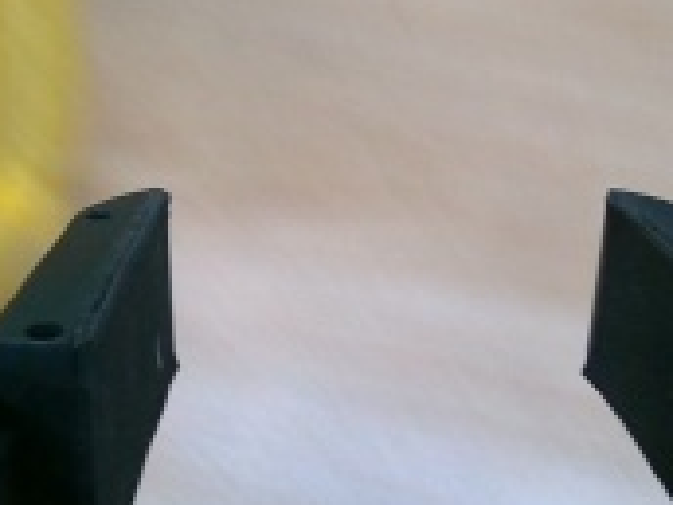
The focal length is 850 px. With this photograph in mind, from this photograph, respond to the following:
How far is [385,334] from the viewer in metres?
0.180

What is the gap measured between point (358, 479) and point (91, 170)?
3.74 inches

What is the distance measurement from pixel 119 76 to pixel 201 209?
5.1cm

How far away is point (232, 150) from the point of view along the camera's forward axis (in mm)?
207

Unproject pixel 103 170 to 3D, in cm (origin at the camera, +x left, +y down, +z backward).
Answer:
(5.5, -2.0, -19.9)

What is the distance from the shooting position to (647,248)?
91 mm

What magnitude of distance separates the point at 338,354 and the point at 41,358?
10.9cm

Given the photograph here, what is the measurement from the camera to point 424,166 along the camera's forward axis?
0.211m

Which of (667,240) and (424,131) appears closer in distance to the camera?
(667,240)

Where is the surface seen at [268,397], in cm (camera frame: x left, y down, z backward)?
(1.4, 2.8, -16.8)

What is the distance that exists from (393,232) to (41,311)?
129 mm

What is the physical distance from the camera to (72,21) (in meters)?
0.230

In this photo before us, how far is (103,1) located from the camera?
238 mm

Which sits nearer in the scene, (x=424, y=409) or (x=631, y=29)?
(x=424, y=409)

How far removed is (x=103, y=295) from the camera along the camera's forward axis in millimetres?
78

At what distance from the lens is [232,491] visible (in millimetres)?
156

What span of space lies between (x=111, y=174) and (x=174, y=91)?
3.2 centimetres

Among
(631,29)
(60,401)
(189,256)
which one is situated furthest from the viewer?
(631,29)

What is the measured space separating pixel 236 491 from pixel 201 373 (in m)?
0.025

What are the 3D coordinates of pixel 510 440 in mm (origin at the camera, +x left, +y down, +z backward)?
(-33, 36, -168)

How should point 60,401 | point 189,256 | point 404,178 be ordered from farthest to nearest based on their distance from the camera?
1. point 404,178
2. point 189,256
3. point 60,401

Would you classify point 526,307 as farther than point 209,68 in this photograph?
No

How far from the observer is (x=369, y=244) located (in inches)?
7.63
